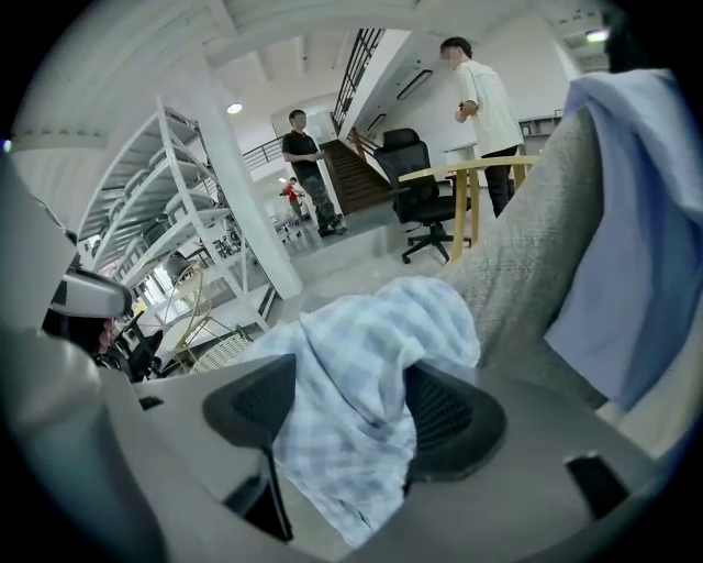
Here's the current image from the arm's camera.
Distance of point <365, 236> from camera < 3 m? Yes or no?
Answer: yes
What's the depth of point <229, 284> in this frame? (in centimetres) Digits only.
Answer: 101.5
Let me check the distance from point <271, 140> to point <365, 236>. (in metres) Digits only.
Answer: 6.455
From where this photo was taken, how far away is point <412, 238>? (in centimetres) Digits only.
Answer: 168.1
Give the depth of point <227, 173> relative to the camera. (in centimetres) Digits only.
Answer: 107.5
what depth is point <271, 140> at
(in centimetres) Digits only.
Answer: 477.1
